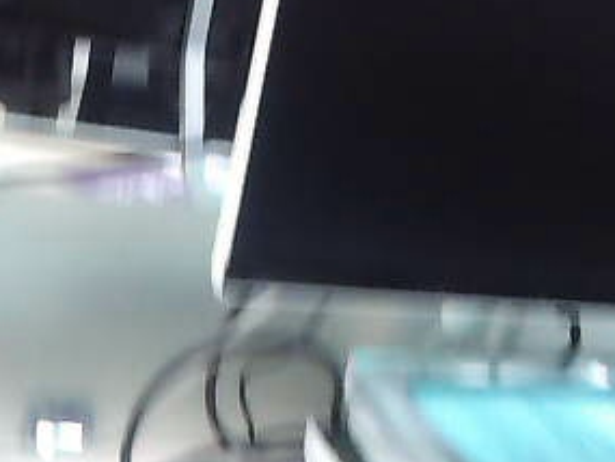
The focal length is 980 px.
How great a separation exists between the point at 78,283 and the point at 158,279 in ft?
0.15

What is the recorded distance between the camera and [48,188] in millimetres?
535

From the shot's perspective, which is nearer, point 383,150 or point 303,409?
point 383,150

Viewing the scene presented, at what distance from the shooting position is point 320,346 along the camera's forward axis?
600 mm

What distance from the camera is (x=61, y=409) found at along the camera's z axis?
22.91 inches

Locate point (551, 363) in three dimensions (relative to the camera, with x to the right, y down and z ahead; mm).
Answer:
(149, 82, 623)

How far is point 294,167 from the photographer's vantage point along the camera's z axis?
0.40 meters

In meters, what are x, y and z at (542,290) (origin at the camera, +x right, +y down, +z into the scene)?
(0.108, 0.028, 0.471)

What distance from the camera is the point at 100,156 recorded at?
733 millimetres

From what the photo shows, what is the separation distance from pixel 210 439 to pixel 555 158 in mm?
289

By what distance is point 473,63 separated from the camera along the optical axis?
418 mm

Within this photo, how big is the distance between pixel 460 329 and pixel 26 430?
27.3cm

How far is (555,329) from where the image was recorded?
0.63m

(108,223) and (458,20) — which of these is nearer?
(458,20)

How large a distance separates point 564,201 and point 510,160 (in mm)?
38

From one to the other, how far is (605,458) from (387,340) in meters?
0.14

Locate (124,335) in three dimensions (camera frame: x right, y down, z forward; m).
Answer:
(-0.109, 0.063, 0.576)

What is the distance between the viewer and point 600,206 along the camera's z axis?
1.540ft

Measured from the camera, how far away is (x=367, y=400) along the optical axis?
1.767ft

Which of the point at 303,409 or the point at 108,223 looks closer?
the point at 108,223

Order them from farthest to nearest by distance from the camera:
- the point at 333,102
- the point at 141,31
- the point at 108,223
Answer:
1. the point at 141,31
2. the point at 108,223
3. the point at 333,102

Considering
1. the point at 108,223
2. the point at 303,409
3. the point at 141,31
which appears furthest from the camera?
the point at 141,31
